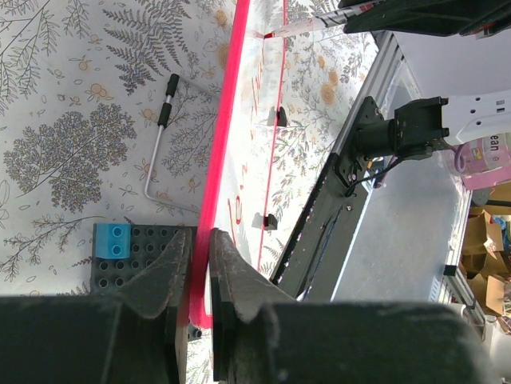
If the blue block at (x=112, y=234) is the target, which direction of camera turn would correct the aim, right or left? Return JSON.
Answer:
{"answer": "left"}
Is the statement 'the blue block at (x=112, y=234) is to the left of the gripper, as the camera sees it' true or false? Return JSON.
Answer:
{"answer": "true"}
